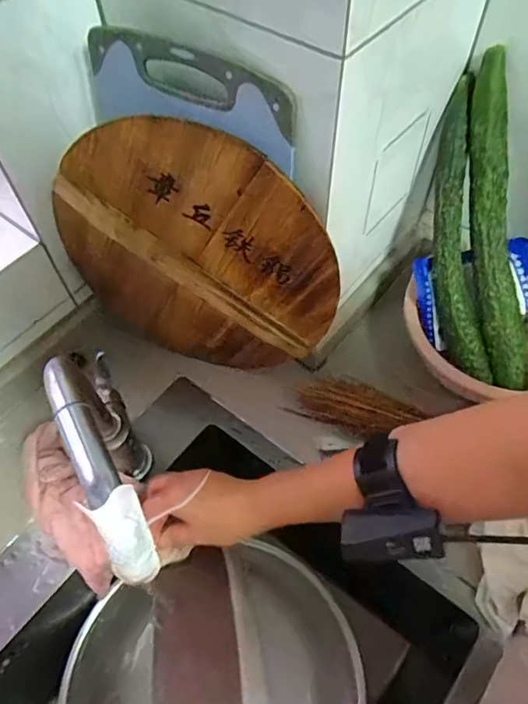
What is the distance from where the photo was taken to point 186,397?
616 mm

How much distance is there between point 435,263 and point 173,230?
0.292 metres

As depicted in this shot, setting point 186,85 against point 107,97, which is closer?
point 186,85

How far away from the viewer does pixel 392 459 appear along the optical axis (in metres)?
0.386

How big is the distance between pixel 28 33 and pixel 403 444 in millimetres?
457

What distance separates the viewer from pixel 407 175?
581mm

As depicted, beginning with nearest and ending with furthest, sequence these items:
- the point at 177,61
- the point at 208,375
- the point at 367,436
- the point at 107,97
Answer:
the point at 177,61 → the point at 107,97 → the point at 367,436 → the point at 208,375

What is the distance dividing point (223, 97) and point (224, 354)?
294 mm

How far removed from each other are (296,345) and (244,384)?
4.44 inches

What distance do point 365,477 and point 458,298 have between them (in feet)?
0.876

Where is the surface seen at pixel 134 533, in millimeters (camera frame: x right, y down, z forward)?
(-81, 113, 318)

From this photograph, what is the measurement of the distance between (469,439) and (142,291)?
38.3 centimetres

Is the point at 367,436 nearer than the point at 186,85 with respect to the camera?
No

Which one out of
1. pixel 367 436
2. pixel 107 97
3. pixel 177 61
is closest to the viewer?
pixel 177 61

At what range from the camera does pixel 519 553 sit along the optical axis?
1.665 ft

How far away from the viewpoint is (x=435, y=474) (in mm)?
357

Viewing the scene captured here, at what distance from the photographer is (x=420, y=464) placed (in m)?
0.367

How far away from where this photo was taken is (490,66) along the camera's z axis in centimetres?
46.8

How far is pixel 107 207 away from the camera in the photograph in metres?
0.498

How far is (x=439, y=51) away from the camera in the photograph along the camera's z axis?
491mm

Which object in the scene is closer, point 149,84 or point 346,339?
point 149,84

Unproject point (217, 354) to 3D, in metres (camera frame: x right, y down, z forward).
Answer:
(-0.057, 0.003, 0.627)

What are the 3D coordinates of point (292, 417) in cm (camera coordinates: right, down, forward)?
(3.4, 7.8, 60.4)
